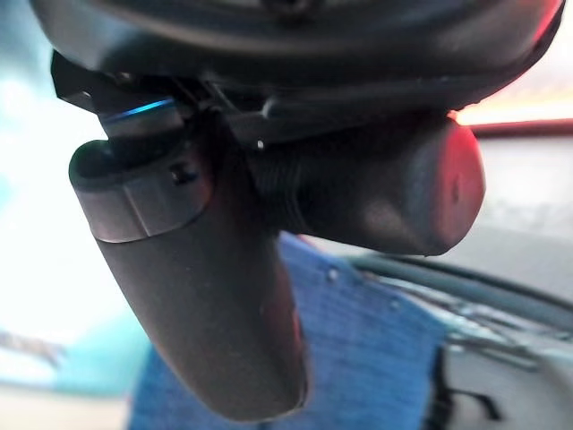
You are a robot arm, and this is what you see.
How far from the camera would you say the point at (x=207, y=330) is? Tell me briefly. About 75 millimeters.
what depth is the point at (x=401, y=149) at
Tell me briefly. 68 millimeters or so.
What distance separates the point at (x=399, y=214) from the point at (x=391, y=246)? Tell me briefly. 12 millimeters or so.
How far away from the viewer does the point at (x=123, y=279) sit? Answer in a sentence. It's about 70 millimeters away.
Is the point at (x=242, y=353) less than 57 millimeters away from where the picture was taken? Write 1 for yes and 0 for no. 0
